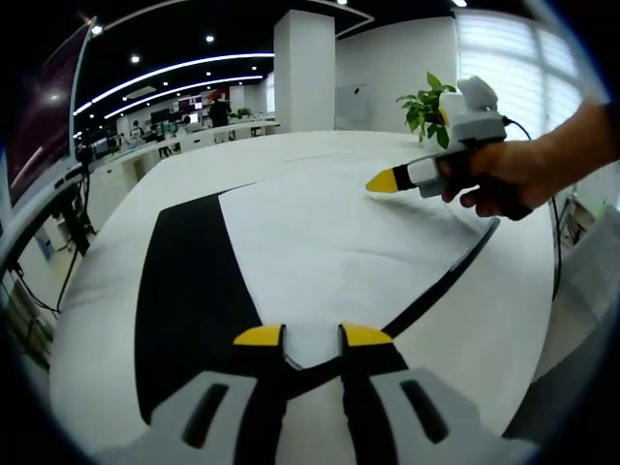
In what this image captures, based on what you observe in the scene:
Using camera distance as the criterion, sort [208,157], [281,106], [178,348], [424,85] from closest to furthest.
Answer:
[178,348] → [208,157] → [424,85] → [281,106]

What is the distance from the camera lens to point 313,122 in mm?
2651

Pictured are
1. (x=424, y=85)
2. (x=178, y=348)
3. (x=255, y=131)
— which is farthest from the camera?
(x=255, y=131)

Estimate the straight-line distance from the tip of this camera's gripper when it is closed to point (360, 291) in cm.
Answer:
4.6

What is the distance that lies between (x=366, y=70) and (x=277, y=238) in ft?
12.077

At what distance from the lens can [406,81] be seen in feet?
6.733

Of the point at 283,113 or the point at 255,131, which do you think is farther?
the point at 255,131

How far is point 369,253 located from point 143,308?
8.28 inches

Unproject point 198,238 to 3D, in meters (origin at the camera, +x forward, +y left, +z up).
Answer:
(0.209, 0.131, -0.008)

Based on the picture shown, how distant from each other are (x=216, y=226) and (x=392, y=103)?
3.158 meters

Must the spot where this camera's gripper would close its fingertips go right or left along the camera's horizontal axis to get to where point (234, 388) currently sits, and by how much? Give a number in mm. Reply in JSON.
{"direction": "left", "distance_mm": 29}

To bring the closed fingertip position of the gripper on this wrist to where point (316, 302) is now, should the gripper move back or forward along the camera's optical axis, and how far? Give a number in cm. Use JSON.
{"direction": "forward", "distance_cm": 2.3}

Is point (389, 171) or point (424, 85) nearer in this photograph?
point (389, 171)

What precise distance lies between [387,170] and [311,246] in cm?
12.1

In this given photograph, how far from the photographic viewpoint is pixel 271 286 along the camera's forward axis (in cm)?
15.3

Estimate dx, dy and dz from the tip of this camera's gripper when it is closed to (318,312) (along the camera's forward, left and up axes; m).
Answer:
(0.016, -0.001, 0.004)

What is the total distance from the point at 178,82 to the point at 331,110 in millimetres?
5268

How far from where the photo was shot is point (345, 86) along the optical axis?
288.1cm

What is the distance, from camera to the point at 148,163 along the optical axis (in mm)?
2320

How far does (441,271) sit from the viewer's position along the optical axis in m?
0.149

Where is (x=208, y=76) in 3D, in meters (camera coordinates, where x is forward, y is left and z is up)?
(4.357, 3.220, 4.878)

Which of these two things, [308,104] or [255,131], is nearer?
[308,104]

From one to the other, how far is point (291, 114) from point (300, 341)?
2861mm

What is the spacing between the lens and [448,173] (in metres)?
0.162

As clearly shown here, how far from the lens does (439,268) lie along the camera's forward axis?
0.152m

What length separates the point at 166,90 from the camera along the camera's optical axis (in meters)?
3.997

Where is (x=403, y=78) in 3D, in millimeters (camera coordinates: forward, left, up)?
(2066, -1303, 2173)
